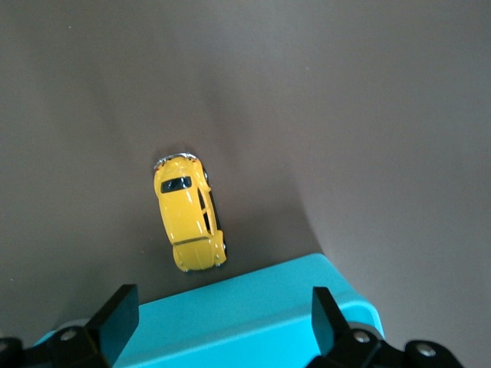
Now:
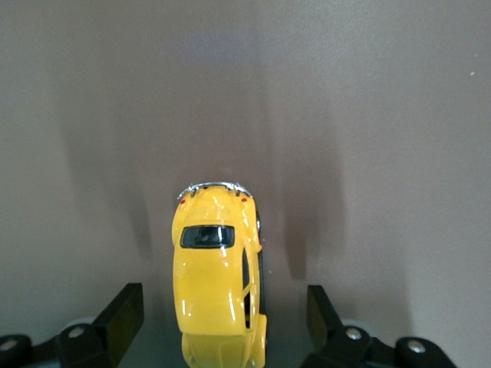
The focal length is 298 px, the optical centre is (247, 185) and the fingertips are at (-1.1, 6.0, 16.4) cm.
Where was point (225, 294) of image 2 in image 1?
[192, 214]
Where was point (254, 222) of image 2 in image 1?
[202, 174]
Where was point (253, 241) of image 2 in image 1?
[204, 185]
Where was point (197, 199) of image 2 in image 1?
[166, 166]
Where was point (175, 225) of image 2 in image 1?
[155, 181]
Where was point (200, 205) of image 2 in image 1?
[168, 169]
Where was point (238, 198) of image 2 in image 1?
[190, 161]
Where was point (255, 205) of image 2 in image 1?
[201, 163]
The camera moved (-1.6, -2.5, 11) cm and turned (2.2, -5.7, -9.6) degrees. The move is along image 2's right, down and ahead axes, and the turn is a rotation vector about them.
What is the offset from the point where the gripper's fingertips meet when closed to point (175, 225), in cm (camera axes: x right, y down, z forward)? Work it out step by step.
In image 1: (155, 181)
Lens distortion: small
Without the rotation = (155, 181) rotated by (-2.2, 5.7, 9.6) degrees = (187, 180)
Parallax in y = 180 − 225 = -45 px
Pixels from centre = 180 − 185 = -5 px
Depth = (focal length × move down − pixels from centre × move ahead) ÷ parallax = (298 × (-2.5) − (-5) × 11) ÷ (-45) = (-745 − (-55)) ÷ (-45) = -690 ÷ (-45) = 15.3 cm
Right of the camera = (x − centre x) × depth ÷ focal length = (175 − 247) × 15.3 ÷ 298 = -3.7 cm
Down from the camera = (y − centre y) × depth ÷ focal length = (225 − 185) × 15.3 ÷ 298 = 2.1 cm
From the fingertips = (right, down, depth) − fingertips = (-3.7, 2.1, 15.3) − (-1.1, 6.0, 16.4) = (-2.6, -3.9, -1.1) cm
Between the fingers? no
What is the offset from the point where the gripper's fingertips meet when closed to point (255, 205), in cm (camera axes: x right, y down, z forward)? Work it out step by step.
In image 1: (201, 163)
Lens distortion: small
Without the rotation = (201, 163) rotated by (-2.2, 5.7, 9.6) degrees = (234, 170)
Parallax in y = 170 − 205 = -35 px
Pixels from centre = 170 − 185 = -15 px
Depth = (focal length × move down − pixels from centre × move ahead) ÷ parallax = (298 × (-2.5) − (-15) × 11) ÷ (-35) = (-745 − (-165)) ÷ (-35) = -580 ÷ (-35) = 16.6 cm
Right of the camera = (x − centre x) × depth ÷ focal length = (255 − 247) × 16.6 ÷ 298 = 0.4 cm
Down from the camera = (y − centre y) × depth ÷ focal length = (205 − 185) × 16.6 ÷ 298 = 1.1 cm
From the fingertips = (right, down, depth) − fingertips = (0.4, 1.1, 16.6) − (-1.1, 6.0, 16.4) = (1.5, -4.9, 0.2) cm
Between the fingers? no
